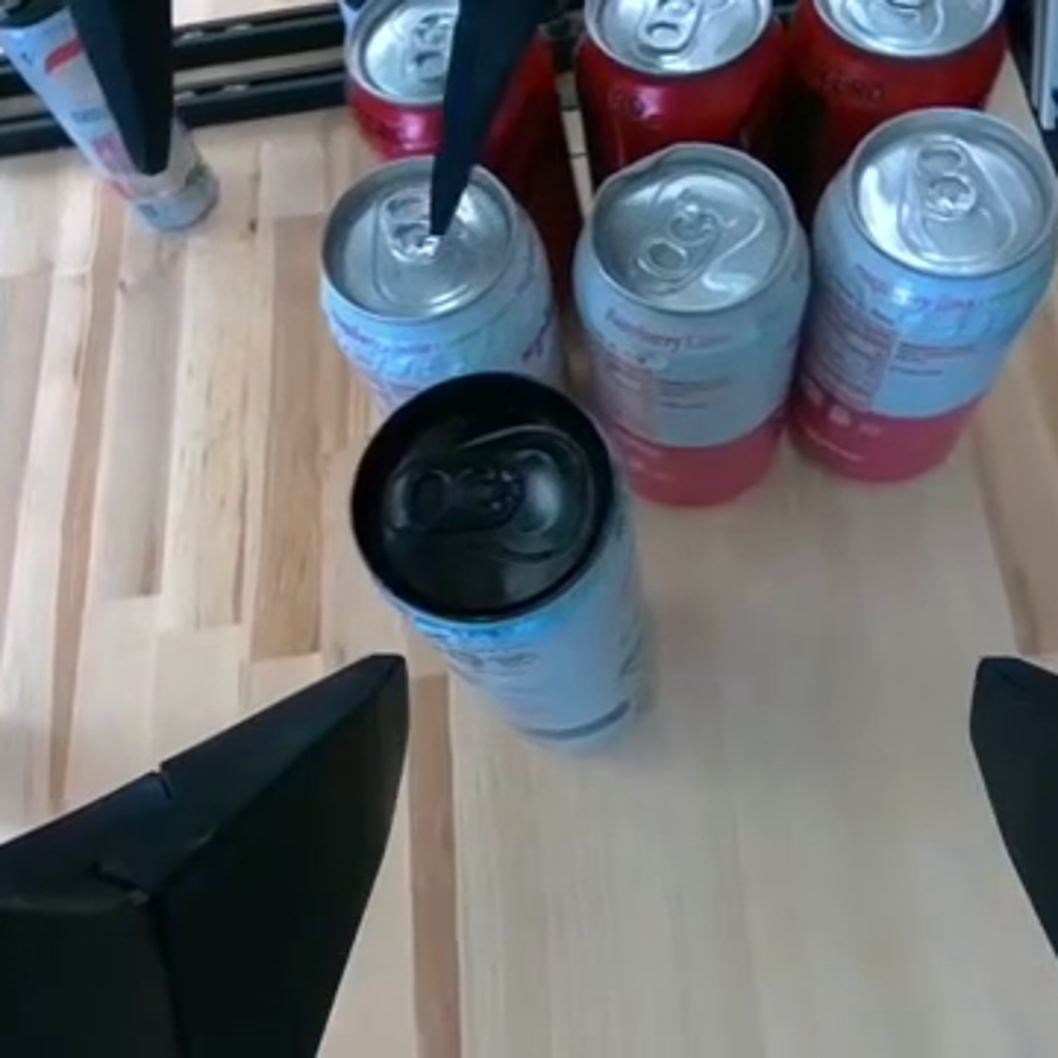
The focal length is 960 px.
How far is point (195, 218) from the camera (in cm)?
60.3
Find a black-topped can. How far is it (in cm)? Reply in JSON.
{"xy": [498, 545], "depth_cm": 18.5}
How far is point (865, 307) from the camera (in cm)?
25.5
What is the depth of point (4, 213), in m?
0.623
